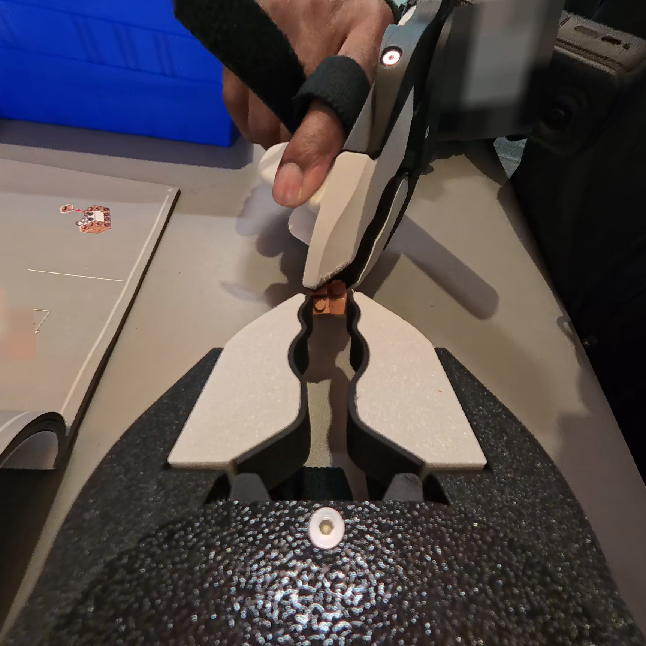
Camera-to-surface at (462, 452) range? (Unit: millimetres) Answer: around 64 millimetres
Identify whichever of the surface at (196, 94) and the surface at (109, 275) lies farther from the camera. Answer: the surface at (196, 94)
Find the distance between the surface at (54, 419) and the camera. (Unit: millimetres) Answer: around 128 millimetres
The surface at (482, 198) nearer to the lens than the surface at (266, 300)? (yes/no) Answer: no
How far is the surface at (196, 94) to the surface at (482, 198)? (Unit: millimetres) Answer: around 280 millimetres
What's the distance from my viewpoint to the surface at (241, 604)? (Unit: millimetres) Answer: around 42 millimetres
